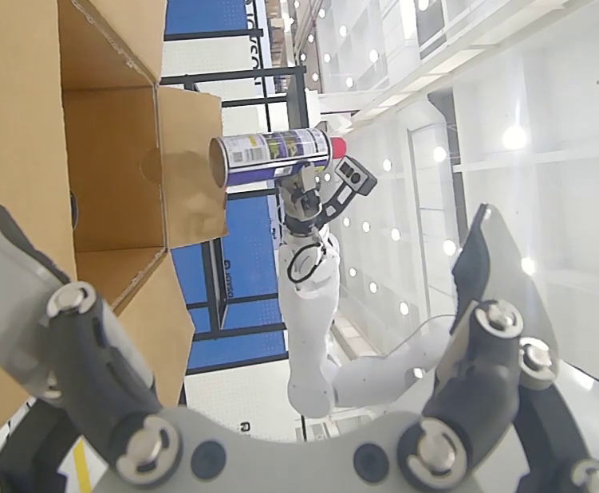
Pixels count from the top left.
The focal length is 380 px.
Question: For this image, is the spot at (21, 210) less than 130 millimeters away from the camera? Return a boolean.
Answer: False

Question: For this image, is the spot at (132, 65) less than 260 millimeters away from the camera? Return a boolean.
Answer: False

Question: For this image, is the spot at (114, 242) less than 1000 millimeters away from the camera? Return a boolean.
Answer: True

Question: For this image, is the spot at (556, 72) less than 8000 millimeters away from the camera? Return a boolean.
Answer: True

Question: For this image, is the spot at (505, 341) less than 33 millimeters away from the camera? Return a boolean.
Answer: False

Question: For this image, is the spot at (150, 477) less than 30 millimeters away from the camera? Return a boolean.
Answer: False

